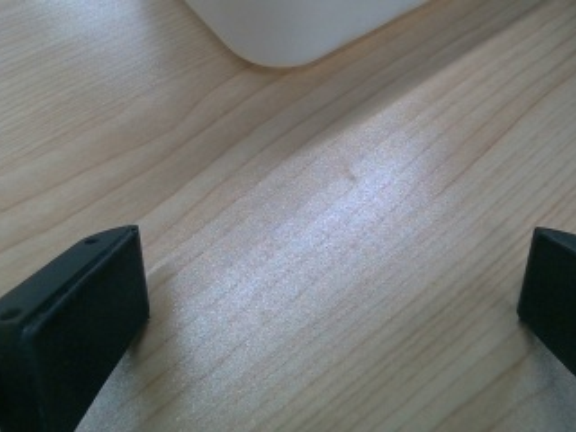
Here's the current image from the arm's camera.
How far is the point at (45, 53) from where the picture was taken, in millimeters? 145 mm
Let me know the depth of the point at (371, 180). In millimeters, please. 116 mm
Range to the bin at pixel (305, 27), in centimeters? 11.8 cm
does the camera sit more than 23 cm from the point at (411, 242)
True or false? false
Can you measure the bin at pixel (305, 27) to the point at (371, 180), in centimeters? 5.1 cm
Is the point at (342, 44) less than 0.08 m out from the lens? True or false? false
